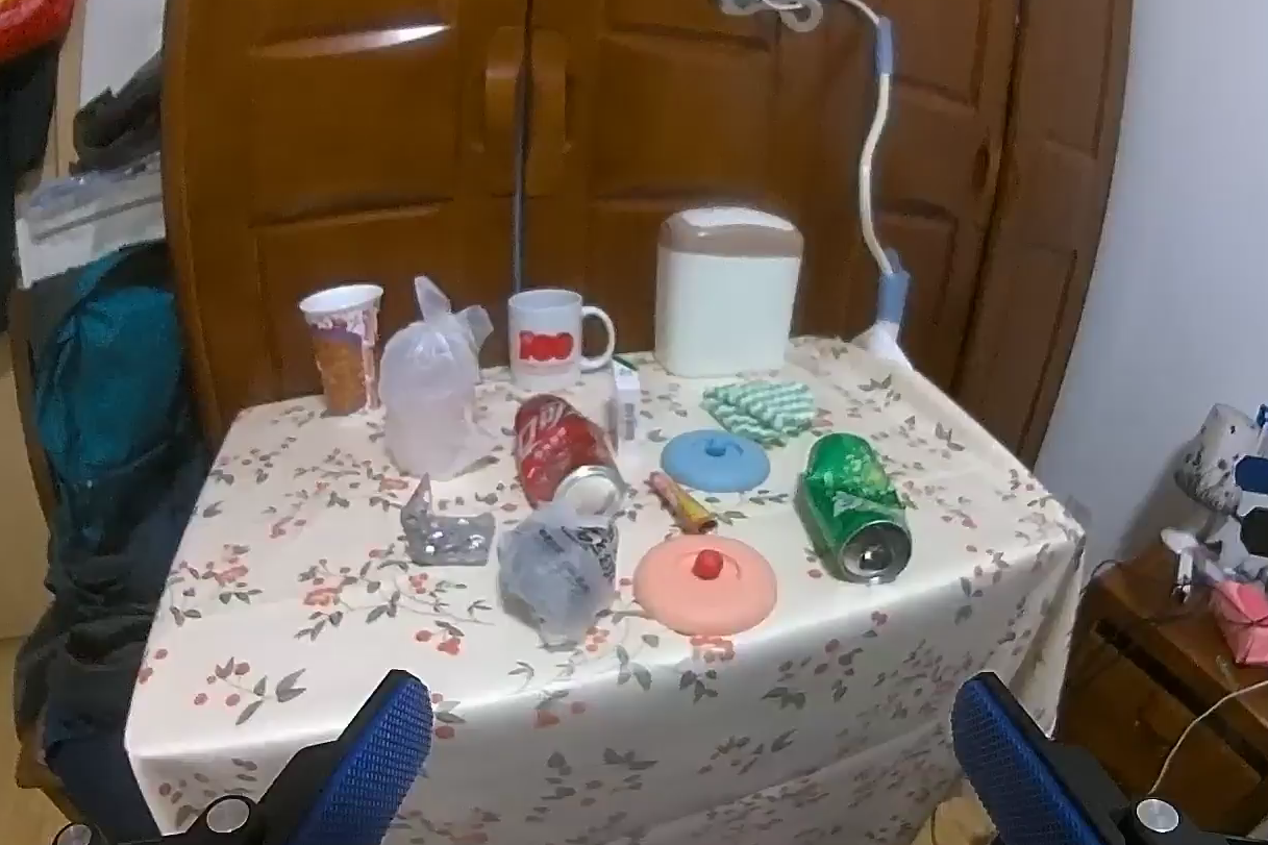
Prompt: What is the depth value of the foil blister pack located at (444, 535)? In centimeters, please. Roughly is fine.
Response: 44cm.

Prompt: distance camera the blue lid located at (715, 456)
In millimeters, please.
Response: 556mm.

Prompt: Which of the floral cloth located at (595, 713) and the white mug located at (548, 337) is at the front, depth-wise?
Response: The floral cloth.

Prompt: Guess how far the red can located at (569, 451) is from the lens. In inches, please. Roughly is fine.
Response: 19in.

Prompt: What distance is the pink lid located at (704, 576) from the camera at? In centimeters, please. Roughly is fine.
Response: 42cm.

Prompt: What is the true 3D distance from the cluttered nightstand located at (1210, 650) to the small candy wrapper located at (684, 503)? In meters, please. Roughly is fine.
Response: 0.90m.

